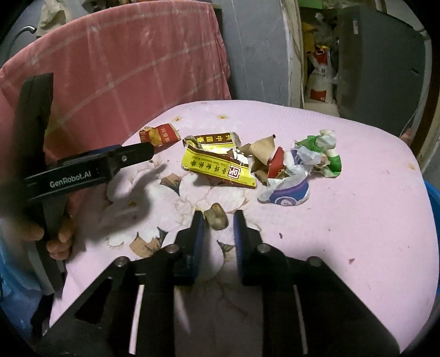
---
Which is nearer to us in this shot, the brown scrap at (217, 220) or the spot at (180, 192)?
the brown scrap at (217, 220)

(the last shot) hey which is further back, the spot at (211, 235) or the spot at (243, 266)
the spot at (211, 235)

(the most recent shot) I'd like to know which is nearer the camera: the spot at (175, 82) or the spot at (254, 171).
the spot at (254, 171)

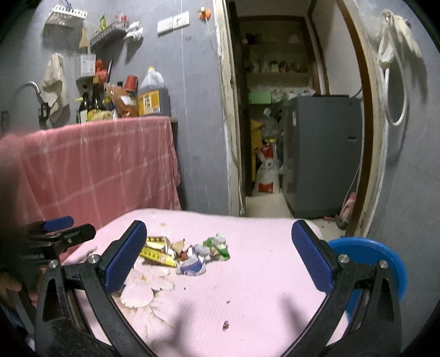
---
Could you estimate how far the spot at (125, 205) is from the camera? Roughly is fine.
42 centimetres

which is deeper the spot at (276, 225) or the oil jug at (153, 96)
the oil jug at (153, 96)

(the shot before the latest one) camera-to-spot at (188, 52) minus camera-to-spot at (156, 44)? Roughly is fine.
8 centimetres

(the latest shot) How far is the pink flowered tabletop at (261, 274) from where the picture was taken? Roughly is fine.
19 centimetres

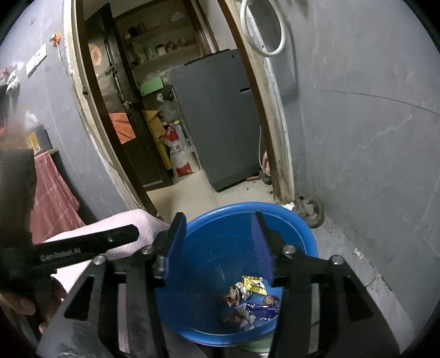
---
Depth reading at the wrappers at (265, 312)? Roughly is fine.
31 centimetres

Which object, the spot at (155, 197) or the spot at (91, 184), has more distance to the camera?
the spot at (155, 197)

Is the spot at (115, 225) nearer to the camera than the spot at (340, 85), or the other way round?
the spot at (115, 225)

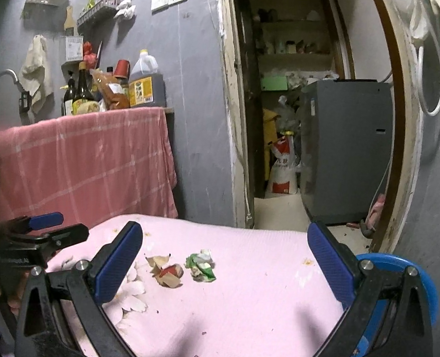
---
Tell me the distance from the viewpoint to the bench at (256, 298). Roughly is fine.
19 centimetres

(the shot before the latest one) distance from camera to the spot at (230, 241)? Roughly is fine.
36 centimetres

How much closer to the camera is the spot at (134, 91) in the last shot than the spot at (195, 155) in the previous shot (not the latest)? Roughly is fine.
100 centimetres

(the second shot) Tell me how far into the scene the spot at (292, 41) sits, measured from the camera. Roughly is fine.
138 centimetres

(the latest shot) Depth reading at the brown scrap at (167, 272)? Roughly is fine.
22 centimetres

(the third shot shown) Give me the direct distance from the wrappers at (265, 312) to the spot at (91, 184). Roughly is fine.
80 centimetres

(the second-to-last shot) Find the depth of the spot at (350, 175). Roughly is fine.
45 centimetres

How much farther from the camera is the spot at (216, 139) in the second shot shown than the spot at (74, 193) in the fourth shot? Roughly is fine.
37 centimetres

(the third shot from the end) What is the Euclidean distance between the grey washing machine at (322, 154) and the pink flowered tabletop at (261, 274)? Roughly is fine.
97 centimetres

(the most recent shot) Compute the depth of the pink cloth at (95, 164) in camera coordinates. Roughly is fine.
37 centimetres

